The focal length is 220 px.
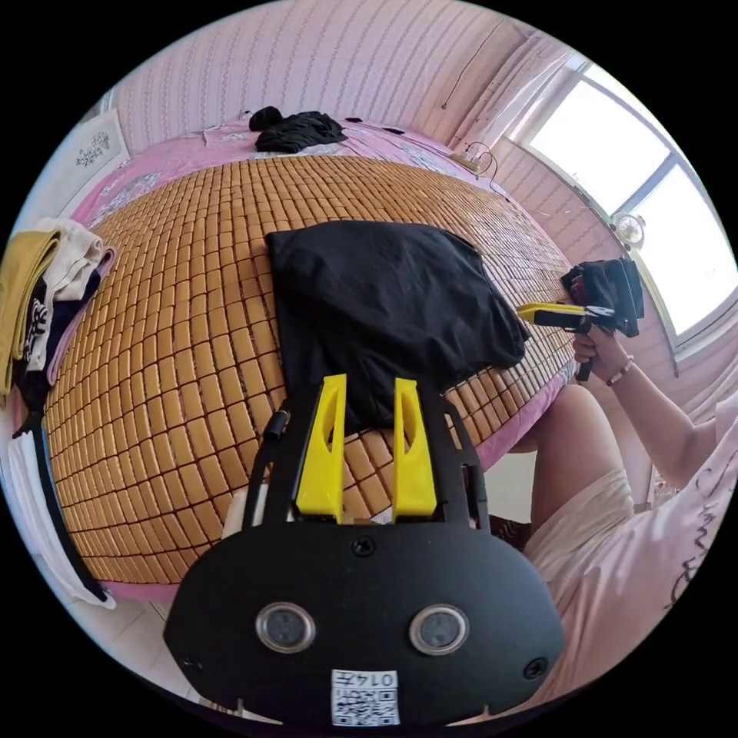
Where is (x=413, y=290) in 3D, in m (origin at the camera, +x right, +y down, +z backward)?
(0.056, -0.116, -0.274)

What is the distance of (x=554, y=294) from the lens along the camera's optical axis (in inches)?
19.37

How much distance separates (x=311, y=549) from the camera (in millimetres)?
44

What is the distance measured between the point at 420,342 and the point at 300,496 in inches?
8.84

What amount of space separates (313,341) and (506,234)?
29.13 inches

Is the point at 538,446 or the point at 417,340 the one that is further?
the point at 538,446

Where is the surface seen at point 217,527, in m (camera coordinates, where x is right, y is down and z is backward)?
(-0.146, 0.142, -0.141)

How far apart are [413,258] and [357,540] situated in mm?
328

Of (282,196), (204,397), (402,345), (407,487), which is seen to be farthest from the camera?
(282,196)

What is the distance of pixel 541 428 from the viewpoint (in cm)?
37.6

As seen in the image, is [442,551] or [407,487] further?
[407,487]

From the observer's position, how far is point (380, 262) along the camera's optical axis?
0.266m

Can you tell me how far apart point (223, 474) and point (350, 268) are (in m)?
0.268

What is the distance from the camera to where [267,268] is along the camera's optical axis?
240mm

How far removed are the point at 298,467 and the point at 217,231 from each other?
1.236 ft

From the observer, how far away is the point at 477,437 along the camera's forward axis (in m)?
0.247

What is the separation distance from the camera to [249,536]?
0.044 m

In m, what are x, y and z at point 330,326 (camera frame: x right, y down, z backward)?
(-0.044, -0.054, -0.227)

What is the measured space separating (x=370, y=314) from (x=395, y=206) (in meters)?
0.338

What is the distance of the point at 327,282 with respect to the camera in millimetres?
231

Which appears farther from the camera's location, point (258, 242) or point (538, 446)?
point (538, 446)

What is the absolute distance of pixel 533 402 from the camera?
30.7 cm

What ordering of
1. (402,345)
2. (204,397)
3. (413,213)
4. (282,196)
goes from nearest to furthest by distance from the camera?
(204,397) < (402,345) < (282,196) < (413,213)
